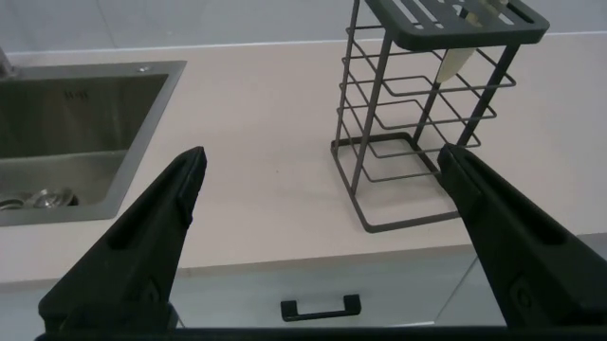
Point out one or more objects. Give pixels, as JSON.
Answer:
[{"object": "rack", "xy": [416, 123]}]

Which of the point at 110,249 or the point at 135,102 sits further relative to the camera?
the point at 135,102

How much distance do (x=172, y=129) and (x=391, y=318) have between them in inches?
17.09

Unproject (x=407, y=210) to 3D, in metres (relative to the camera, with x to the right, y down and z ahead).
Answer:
(0.124, 0.049, 0.371)

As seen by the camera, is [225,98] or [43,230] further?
[225,98]

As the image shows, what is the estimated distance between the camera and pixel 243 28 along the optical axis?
69.7cm

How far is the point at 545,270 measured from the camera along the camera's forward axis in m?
0.072

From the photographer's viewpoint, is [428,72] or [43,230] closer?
[43,230]

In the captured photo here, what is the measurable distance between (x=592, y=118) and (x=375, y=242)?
1.644 feet

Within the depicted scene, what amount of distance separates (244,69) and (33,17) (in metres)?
0.451

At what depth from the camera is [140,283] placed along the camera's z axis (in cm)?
7.3

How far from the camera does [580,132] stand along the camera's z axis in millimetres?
509

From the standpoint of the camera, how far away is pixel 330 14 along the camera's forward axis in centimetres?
70.1

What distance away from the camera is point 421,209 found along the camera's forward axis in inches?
14.66

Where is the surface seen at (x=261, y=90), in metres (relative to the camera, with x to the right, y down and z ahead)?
(-0.080, -0.149, 0.577)

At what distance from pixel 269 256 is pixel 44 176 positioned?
1.856 feet

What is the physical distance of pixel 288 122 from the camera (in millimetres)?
505

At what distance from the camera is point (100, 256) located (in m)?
0.074
